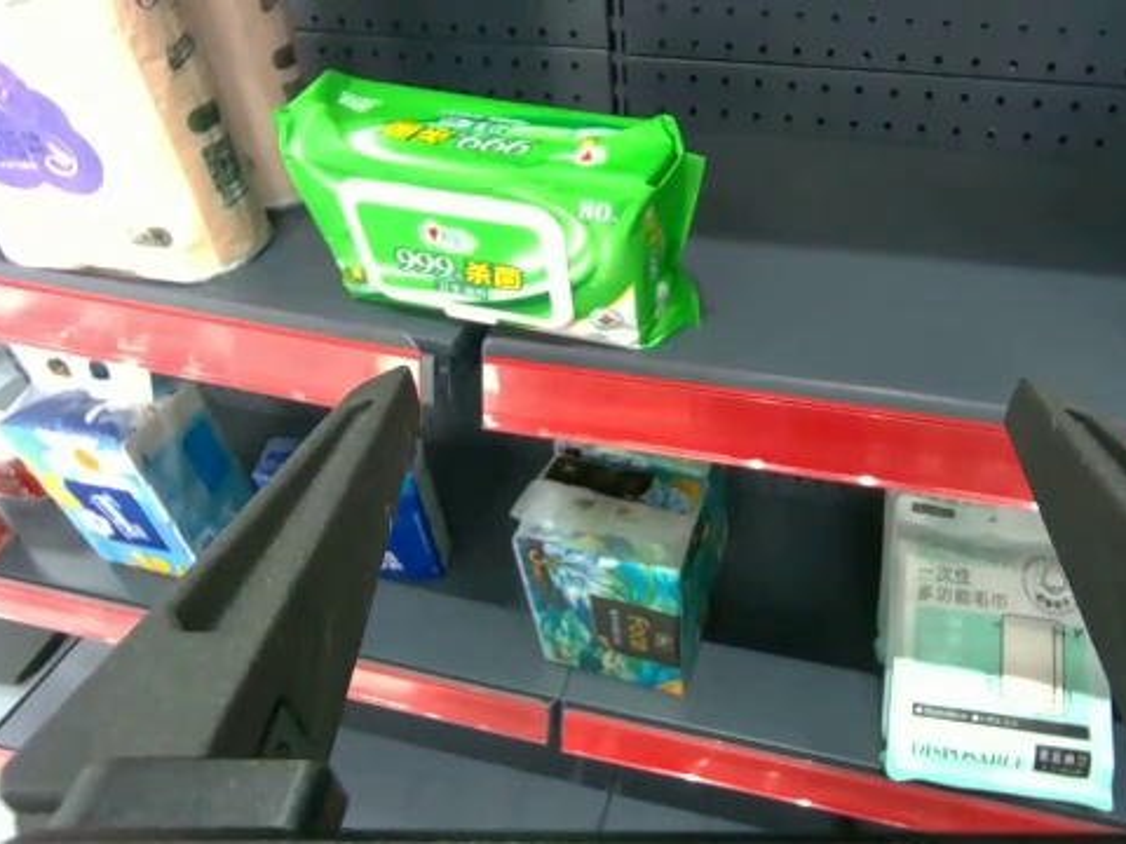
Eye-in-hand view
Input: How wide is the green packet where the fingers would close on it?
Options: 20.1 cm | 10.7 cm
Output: 10.7 cm
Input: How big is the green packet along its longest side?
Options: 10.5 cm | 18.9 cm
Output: 18.9 cm
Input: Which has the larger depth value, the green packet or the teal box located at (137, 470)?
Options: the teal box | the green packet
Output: the teal box
